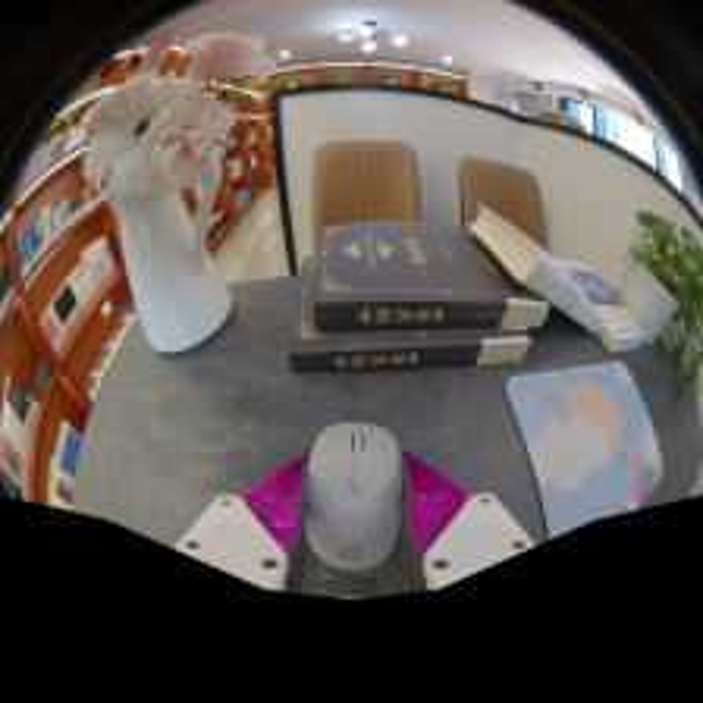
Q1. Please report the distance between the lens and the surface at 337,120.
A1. It's roughly 32.7 in from the lens.

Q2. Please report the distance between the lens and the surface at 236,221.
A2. It's roughly 102.7 in from the lens.

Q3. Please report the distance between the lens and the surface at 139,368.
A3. It's roughly 10.2 in from the lens.

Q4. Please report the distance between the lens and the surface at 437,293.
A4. It's roughly 9.0 in from the lens.

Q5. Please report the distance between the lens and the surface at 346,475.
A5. It's roughly 4.7 in from the lens.

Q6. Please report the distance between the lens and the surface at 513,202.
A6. It's roughly 29.9 in from the lens.

